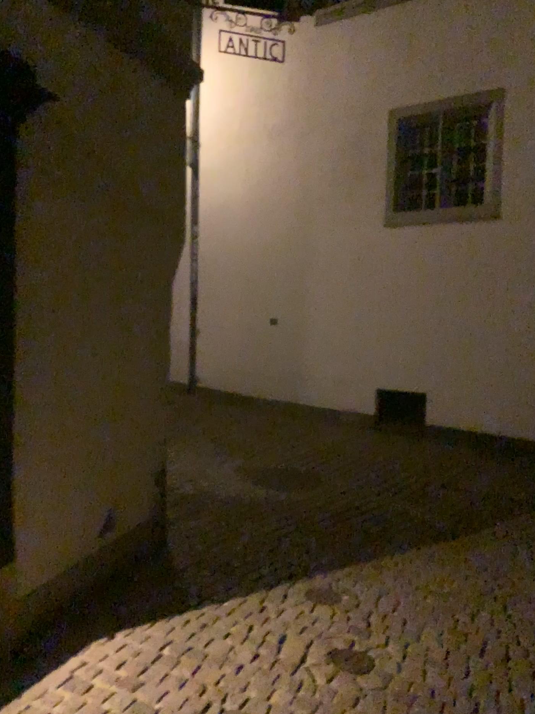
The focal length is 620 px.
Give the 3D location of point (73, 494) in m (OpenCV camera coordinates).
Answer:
(-0.94, 0.66, 3.00)

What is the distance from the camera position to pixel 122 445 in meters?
3.42

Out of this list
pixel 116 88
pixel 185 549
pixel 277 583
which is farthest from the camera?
pixel 185 549

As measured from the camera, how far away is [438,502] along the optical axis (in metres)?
4.79

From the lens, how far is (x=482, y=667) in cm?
272

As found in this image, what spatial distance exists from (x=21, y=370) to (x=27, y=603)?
40.5 inches

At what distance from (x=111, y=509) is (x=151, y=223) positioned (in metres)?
1.60

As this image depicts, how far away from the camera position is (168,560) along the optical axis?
3584 mm

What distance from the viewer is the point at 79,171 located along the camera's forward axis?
2.91m

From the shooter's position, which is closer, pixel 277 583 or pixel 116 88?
pixel 116 88

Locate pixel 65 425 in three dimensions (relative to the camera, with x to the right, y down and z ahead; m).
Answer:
(-0.95, 0.32, 2.92)

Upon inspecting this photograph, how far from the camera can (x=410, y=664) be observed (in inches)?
106

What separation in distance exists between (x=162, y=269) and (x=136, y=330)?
41cm

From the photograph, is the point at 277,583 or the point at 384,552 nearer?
the point at 277,583

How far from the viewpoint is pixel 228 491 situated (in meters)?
4.78

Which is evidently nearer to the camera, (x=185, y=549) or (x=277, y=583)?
(x=277, y=583)

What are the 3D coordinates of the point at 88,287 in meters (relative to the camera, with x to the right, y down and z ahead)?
(-0.88, -0.34, 3.03)

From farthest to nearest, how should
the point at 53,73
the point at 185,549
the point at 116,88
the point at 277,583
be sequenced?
the point at 185,549 > the point at 277,583 > the point at 116,88 > the point at 53,73

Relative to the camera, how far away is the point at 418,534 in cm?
420

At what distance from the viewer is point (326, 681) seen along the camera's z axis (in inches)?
99.6

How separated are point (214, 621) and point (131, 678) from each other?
57 centimetres

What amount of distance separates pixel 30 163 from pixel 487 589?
3169mm

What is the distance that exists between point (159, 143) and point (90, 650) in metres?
2.63
